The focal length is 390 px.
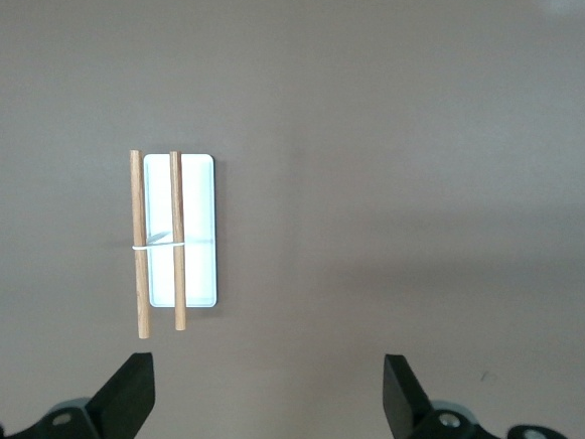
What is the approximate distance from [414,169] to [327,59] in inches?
8.49

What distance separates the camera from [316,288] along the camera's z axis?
634mm

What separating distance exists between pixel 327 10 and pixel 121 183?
0.414 meters

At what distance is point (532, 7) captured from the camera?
596 millimetres

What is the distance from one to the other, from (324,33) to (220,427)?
2.177 ft

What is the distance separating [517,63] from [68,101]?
27.27 inches

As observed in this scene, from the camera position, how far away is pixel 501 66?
603mm

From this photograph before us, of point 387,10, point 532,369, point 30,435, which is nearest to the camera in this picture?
point 30,435

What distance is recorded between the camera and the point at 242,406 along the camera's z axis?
652 millimetres

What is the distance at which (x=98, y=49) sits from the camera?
0.595 meters

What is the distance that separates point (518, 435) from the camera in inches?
3.83

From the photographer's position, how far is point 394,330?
64.2cm

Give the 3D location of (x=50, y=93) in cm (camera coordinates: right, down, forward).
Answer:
(-37.1, -19.4, 60.1)

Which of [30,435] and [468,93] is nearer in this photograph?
[30,435]

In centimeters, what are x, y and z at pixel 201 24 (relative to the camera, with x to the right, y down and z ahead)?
(-13.7, -29.3, 59.3)

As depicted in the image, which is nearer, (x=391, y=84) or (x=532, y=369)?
(x=391, y=84)

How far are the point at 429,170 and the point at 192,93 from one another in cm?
38.7

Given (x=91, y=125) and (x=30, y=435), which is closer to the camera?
(x=30, y=435)

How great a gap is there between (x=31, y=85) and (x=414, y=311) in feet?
2.298

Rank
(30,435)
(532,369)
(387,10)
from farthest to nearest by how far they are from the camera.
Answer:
(532,369) > (387,10) > (30,435)

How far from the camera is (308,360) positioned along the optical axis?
0.646m

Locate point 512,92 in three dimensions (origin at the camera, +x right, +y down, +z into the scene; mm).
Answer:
(341, -198, 607)

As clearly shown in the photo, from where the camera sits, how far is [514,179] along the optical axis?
2.033 ft
